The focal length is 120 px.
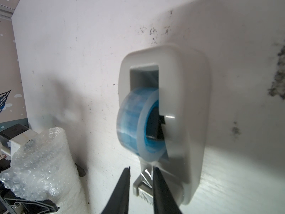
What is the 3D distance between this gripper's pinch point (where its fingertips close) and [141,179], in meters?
0.02

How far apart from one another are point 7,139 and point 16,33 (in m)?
0.54

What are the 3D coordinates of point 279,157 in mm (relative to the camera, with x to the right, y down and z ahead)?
(90, 31, 80)

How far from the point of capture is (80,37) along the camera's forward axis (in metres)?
0.20

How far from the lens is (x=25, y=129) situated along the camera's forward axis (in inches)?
8.40

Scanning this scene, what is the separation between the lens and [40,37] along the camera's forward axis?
31.8 centimetres

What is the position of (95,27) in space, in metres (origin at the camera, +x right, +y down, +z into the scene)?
(-0.067, -0.107, 0.171)

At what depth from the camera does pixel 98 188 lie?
23.9 centimetres

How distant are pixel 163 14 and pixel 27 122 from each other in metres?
0.84

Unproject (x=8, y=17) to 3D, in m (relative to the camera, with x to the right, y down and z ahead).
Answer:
(-0.603, -0.373, 0.528)

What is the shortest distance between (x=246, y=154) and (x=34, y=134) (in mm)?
292

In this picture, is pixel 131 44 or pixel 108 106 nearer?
pixel 131 44

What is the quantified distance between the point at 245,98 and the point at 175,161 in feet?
0.21

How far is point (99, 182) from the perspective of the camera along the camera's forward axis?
0.759ft

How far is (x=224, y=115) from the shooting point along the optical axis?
0.309ft

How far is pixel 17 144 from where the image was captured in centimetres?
18.9

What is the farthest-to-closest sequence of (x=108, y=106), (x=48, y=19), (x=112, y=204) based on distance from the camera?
(x=48, y=19), (x=108, y=106), (x=112, y=204)

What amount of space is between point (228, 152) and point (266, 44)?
0.07 meters

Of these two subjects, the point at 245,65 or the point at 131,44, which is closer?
the point at 245,65

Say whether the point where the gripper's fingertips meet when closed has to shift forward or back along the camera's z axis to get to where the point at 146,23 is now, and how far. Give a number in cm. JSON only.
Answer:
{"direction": "forward", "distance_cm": 2.6}

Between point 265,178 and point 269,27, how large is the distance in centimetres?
9.3

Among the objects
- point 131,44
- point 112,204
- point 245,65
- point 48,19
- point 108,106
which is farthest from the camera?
point 48,19

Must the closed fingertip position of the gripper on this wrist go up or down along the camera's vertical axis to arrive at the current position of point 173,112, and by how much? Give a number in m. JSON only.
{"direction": "up", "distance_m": 0.047}

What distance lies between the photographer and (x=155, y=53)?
7.0 centimetres

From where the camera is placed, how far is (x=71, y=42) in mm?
218

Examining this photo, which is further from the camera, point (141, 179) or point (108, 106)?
point (108, 106)

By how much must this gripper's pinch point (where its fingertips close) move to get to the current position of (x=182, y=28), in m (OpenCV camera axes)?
(0.034, -0.113, 0.007)
